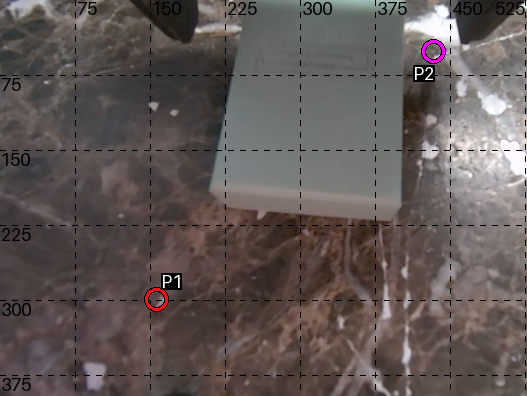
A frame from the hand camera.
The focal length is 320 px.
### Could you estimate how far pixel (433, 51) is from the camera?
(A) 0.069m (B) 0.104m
B

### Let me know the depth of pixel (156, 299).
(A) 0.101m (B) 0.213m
A

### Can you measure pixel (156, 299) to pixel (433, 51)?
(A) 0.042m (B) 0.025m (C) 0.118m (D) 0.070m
C

